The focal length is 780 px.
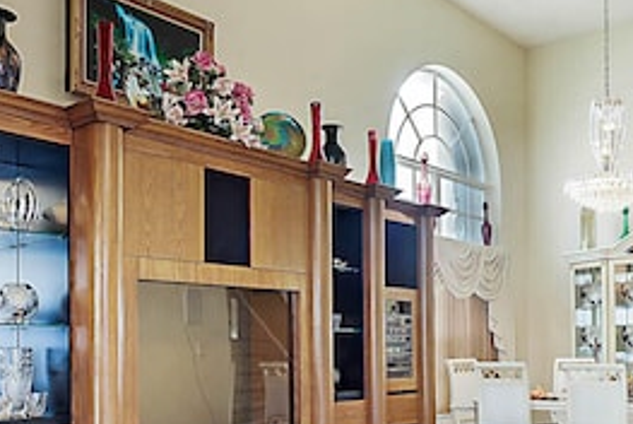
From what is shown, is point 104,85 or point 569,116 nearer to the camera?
point 104,85

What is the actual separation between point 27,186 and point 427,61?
3820mm

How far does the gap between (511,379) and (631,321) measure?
215 centimetres

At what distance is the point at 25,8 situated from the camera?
394 cm

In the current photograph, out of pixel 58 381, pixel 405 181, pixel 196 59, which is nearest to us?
pixel 58 381

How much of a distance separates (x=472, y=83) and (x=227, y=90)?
11.2 feet

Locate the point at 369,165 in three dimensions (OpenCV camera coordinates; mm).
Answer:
(371, -297, 5297)

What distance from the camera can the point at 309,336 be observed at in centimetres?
419

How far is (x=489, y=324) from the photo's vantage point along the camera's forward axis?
683 centimetres

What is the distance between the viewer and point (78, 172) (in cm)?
343

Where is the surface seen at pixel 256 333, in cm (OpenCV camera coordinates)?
(-30, 63, 402)

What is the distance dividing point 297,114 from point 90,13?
153 centimetres

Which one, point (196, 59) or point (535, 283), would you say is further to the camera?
point (535, 283)

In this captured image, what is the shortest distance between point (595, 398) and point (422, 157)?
279 centimetres

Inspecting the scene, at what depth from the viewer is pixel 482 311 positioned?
6.79 metres

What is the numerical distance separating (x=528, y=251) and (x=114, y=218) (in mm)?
4918

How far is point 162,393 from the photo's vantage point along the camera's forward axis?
3.57m

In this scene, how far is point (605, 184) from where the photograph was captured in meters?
5.43

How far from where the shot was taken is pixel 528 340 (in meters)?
7.21

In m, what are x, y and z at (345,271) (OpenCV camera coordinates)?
(0.18, 0.36, 4.60)

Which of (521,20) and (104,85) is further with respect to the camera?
(521,20)

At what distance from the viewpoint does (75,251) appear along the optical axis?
3.39 m

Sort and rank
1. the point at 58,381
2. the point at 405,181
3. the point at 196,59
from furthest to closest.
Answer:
the point at 405,181 → the point at 196,59 → the point at 58,381
